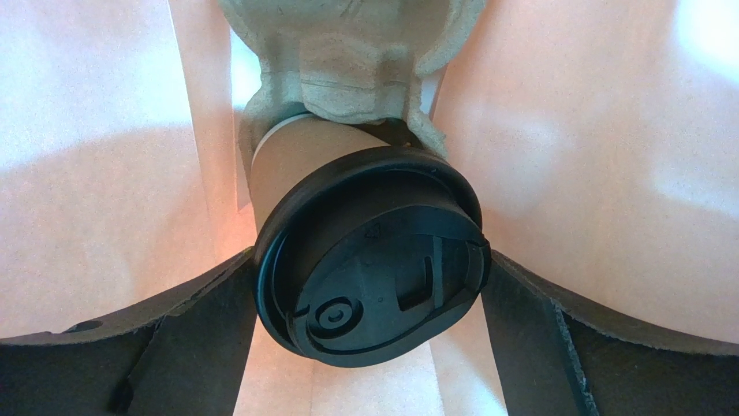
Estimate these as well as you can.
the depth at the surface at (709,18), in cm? 16.3 centimetres or so.
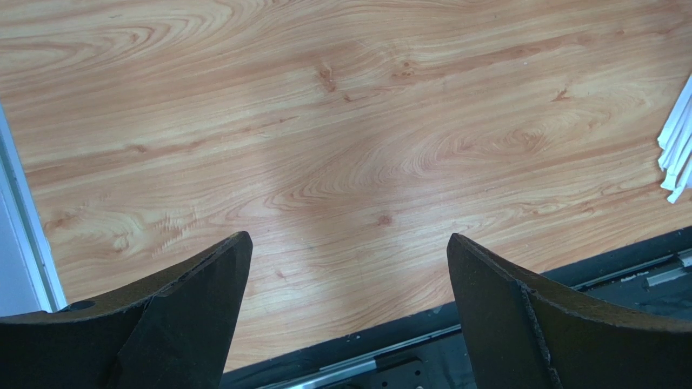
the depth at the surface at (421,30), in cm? 39.8 centimetres or so.
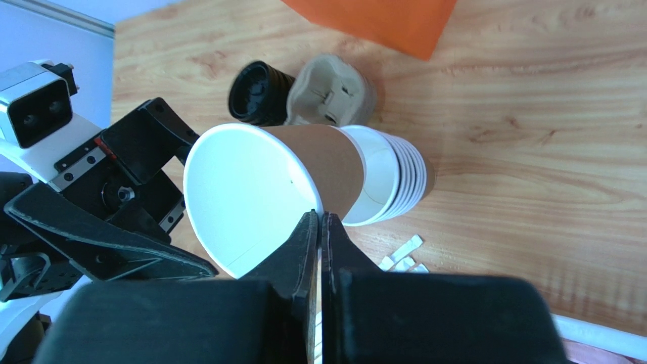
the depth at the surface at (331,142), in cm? 19.1 centimetres or so.
